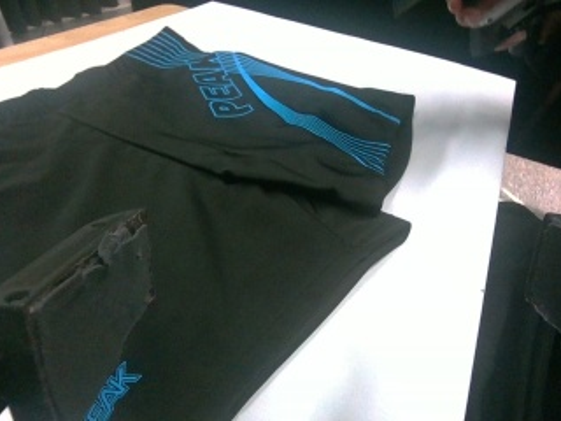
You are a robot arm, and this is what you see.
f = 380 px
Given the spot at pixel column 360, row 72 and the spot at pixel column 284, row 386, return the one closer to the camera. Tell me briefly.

The spot at pixel column 284, row 386 is closest.

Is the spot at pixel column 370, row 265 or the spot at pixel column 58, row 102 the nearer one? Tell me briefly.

The spot at pixel column 370, row 265 is in front.

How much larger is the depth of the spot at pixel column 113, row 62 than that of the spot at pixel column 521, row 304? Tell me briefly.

171 mm farther.

